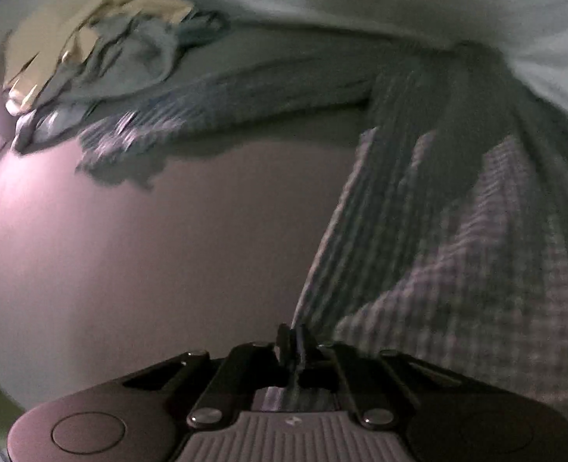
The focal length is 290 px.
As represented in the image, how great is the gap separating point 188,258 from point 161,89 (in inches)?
12.08

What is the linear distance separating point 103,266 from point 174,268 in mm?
72

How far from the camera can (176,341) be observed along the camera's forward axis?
180 millimetres

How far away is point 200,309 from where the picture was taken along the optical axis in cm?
19.3

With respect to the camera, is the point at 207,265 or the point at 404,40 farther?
the point at 404,40

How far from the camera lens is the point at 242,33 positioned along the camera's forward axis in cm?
48.6

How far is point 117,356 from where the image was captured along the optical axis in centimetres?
17.2

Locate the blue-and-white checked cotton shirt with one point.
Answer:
(468,233)

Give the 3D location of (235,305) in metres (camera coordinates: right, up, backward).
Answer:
(-0.034, -0.051, -0.194)

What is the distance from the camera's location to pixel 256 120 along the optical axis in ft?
1.00

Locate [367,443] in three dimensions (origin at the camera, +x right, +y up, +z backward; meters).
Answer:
(0.017, -0.043, -0.045)

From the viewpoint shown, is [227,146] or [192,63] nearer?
[227,146]

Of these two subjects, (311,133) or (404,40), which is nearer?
(311,133)

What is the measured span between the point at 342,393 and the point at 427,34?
60.2cm

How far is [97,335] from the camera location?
0.18 meters

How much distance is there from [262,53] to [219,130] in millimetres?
226

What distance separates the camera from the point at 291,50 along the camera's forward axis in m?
0.42

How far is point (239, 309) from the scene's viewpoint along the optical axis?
0.19m
